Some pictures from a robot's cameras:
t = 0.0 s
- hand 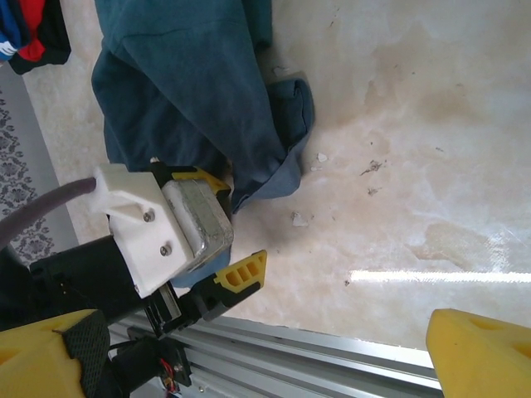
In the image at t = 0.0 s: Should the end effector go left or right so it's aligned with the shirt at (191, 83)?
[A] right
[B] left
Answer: [B]
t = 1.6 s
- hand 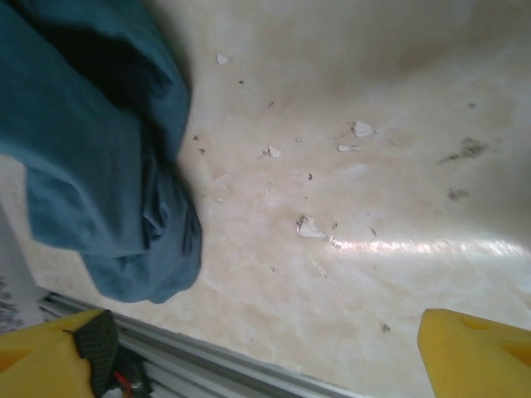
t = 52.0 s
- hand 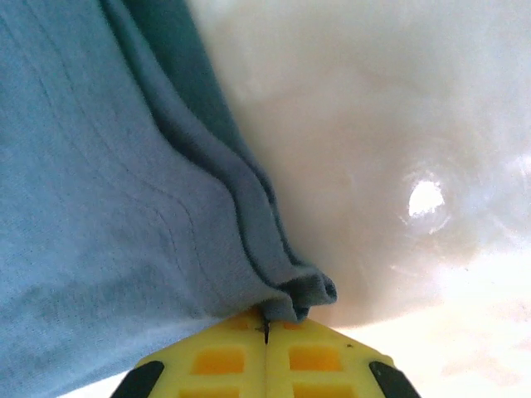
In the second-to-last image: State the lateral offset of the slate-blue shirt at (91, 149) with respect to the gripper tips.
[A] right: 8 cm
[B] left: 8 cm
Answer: [B]
